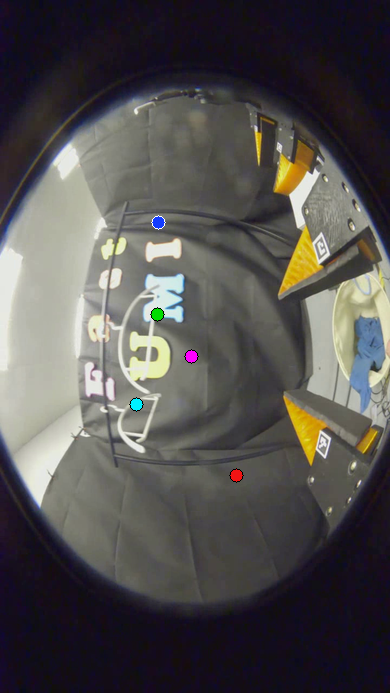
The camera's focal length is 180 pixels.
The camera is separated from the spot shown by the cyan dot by 116.2 centimeters.
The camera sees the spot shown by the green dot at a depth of 108.9 centimeters.
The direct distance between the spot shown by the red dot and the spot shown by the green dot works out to 128.0 centimeters.
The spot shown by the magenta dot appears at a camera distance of 111.7 centimeters.
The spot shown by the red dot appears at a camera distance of 94.3 centimeters.
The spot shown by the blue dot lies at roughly 100.6 centimeters from the camera.
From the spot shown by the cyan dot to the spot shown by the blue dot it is 136.2 centimeters.
